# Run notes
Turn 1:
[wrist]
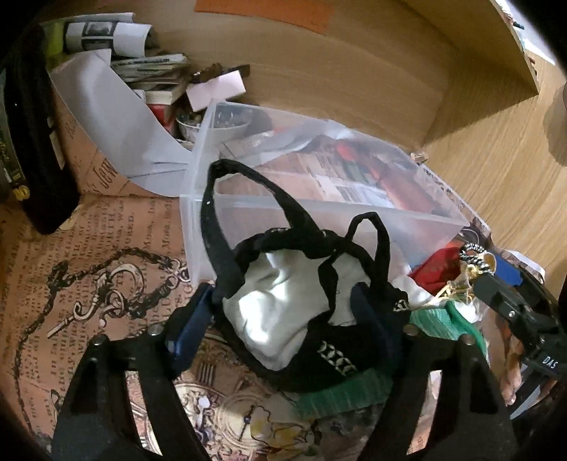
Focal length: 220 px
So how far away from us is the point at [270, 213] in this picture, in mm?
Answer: 99 mm
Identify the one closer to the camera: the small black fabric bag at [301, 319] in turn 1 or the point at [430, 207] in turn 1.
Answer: The small black fabric bag at [301, 319] in turn 1
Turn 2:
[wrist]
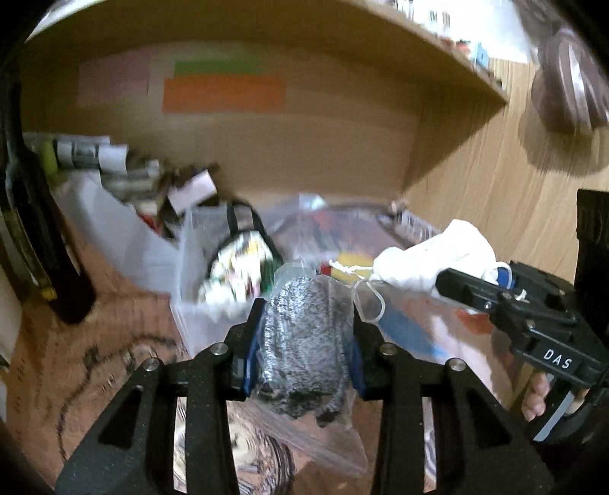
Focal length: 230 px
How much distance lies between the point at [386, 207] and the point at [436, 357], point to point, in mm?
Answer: 396 mm
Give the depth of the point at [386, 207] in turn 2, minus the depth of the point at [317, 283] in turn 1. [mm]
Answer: 437 mm
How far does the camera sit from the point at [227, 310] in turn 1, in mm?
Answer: 99 mm
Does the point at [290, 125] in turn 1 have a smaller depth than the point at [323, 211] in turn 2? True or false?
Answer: True
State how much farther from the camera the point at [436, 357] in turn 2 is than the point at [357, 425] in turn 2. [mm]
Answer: 61 mm
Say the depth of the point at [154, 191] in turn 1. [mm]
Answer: 177 mm
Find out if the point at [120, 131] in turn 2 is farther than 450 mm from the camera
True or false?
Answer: False
